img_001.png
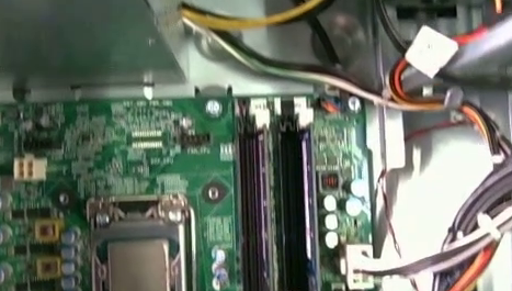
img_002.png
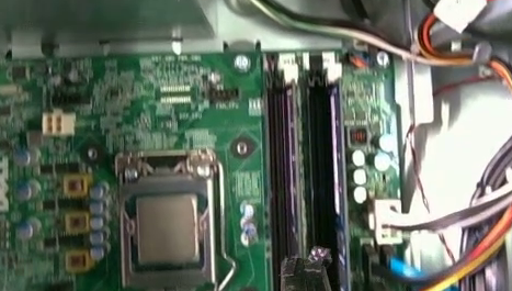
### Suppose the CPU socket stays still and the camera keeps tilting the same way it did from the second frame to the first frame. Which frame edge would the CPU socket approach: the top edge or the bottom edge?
the bottom edge

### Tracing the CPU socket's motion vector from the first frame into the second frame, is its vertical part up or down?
up

